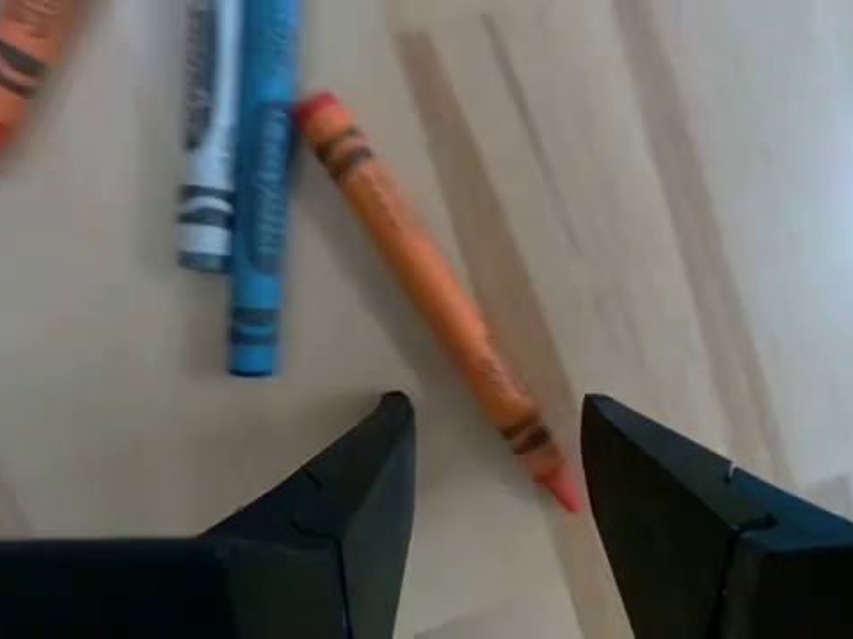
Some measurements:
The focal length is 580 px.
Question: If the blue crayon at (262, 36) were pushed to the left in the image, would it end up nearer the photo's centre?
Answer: no

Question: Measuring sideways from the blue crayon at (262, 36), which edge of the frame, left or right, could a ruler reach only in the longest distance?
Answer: right

